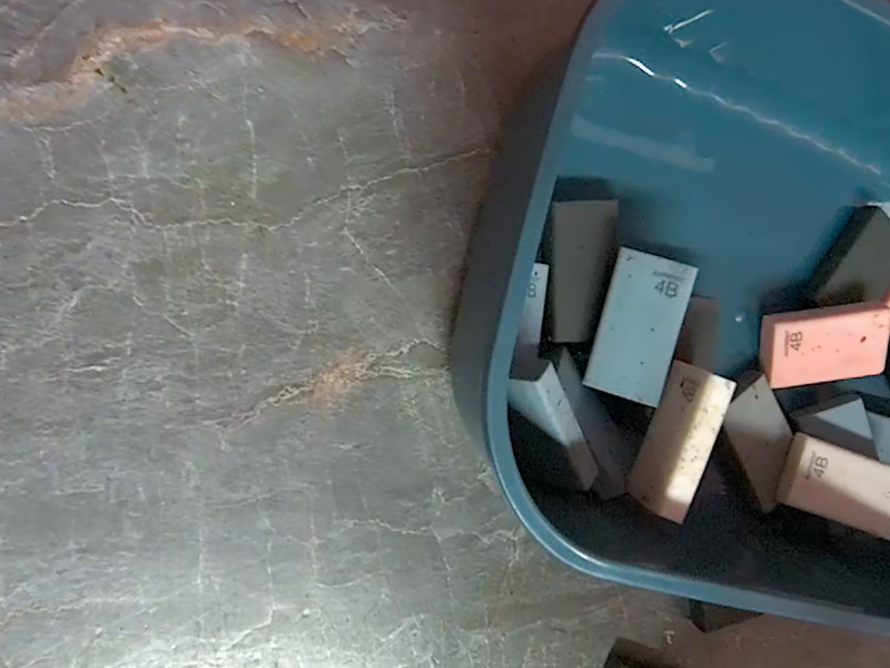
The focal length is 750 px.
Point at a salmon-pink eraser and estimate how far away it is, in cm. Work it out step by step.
Position in the image: (822, 343)
Opposite edges: (760, 353), (888, 336)
Size in pixels = sqrt((888 - 760)^2 + (353 - 336)^2) = 129 px
Physical size: about 4.9 cm
Distance = focal length * physical size / size in pixels = 750 * 4.9 / 129 = 28.5 cm
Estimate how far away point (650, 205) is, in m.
0.266
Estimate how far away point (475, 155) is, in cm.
24.9
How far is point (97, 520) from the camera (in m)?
0.225
